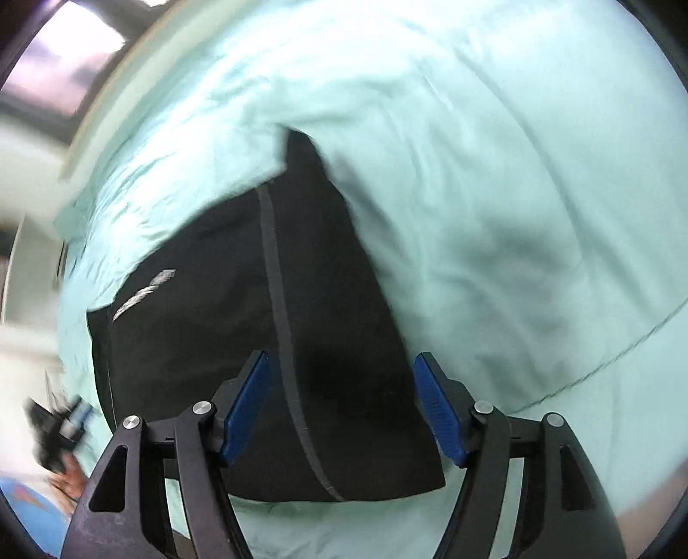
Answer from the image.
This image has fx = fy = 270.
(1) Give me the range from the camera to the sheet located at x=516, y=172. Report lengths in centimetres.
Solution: 17.1 cm
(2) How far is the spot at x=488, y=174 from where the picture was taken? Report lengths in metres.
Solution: 0.188 m
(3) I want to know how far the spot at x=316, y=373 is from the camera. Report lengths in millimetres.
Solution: 190 mm
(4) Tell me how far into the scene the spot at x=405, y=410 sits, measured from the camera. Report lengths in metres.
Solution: 0.180 m
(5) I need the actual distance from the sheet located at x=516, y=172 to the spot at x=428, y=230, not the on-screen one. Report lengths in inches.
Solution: 3.9 in
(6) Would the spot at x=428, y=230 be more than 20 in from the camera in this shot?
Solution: No
